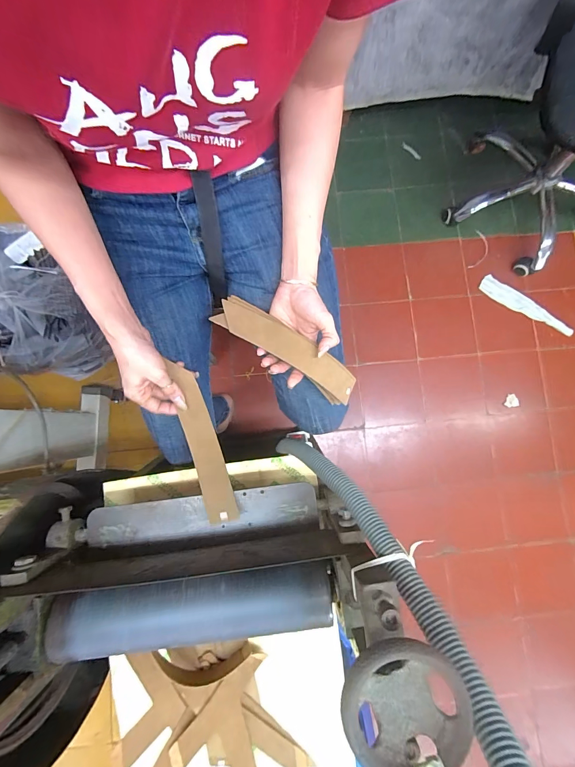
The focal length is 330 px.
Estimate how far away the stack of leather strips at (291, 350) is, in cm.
46.3
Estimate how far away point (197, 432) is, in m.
0.432
